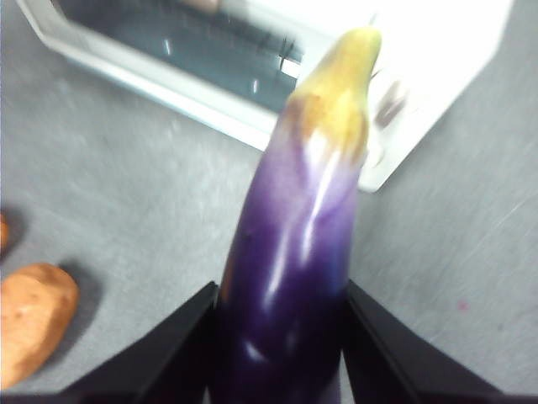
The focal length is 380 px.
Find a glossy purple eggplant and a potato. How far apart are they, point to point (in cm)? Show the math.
Glossy purple eggplant: pixel (290, 253), depth ≈ 8.7 cm
Potato: pixel (29, 320), depth ≈ 26.2 cm
Gap across the image ≈ 18.7 cm
Depth gap = 26.2 - 8.7 = 17.5 cm
Straight-line distance = √(gap across the image² + depth gap²) = √(18.7² + 17.5²) = 25.6 cm
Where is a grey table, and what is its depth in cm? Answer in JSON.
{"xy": [127, 168], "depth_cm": 36.3}
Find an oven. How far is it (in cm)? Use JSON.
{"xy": [420, 76], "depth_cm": 21.9}
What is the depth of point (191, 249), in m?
0.341
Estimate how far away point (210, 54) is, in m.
0.378
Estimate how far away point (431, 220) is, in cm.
37.7
